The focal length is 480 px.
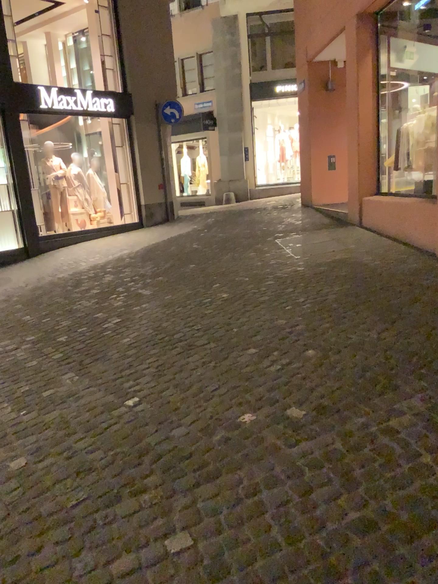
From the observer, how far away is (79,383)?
3.42 m

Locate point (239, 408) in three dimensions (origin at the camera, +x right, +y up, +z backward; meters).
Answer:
(0.12, -0.69, -2.74)

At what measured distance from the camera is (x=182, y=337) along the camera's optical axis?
3.99 meters

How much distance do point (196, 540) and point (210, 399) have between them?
1.12 m

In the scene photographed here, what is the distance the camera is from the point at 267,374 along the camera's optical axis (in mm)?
3090

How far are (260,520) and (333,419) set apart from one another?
29.6 inches

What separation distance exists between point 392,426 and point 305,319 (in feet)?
5.37

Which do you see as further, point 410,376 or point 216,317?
point 216,317

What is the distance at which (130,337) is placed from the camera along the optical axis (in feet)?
13.7

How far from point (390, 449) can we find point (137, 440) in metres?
1.27

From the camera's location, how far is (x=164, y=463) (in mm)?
2346

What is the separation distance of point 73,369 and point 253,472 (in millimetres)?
1978

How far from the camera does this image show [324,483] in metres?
2.01

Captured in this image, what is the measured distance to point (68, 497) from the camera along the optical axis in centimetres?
220

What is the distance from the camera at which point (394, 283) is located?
4.45 m

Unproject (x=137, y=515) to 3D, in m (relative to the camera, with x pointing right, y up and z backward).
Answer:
(-0.34, -0.96, -2.01)

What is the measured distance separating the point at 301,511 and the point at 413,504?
1.37ft

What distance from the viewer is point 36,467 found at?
2477 millimetres

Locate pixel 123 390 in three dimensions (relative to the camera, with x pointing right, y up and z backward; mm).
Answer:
(-627, -691, -3205)
